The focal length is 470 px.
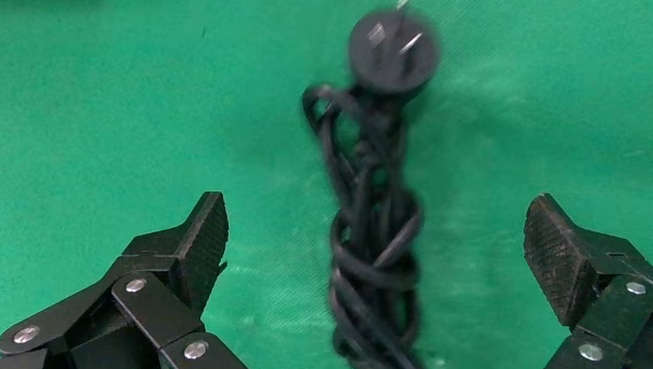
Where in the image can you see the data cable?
(375,243)

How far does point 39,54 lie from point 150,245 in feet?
0.541

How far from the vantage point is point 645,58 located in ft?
0.557

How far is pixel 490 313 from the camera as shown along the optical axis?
18.8cm

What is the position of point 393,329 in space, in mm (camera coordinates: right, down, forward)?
(26, 56, 180)

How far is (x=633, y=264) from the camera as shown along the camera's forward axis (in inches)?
4.50

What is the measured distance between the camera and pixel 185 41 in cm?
21.5

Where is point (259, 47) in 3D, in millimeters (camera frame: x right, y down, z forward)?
(-29, -60, 207)

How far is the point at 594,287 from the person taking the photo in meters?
0.112

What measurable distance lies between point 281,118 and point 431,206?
0.244 feet

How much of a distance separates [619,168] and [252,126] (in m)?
0.150

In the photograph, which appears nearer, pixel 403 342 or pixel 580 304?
pixel 580 304

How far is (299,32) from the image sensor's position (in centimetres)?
20.2

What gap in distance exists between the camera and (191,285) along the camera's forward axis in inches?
4.90

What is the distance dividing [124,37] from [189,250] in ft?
0.471

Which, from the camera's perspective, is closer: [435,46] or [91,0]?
[435,46]

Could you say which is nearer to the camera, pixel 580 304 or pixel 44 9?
pixel 580 304

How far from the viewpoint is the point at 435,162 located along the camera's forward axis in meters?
0.191
